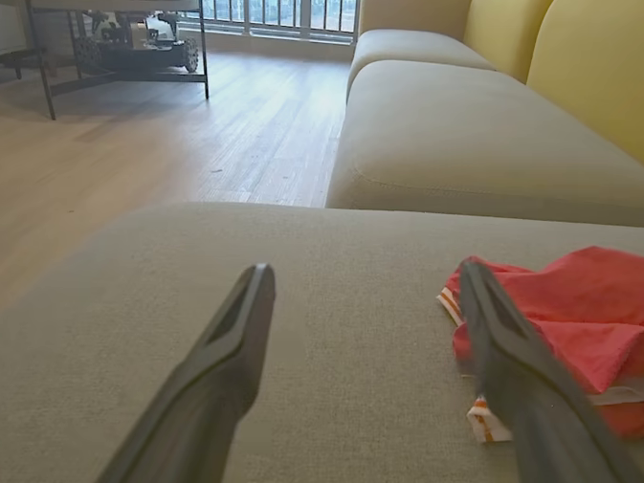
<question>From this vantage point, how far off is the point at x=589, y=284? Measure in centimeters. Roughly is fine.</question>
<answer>29 centimeters</answer>
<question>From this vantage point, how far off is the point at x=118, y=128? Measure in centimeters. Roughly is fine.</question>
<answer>188 centimeters</answer>
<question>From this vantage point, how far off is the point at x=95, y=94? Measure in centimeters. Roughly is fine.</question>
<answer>231 centimeters</answer>
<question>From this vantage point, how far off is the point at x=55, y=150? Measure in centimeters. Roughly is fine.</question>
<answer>164 centimeters</answer>
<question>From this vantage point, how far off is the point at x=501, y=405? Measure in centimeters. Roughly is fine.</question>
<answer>8 centimeters</answer>
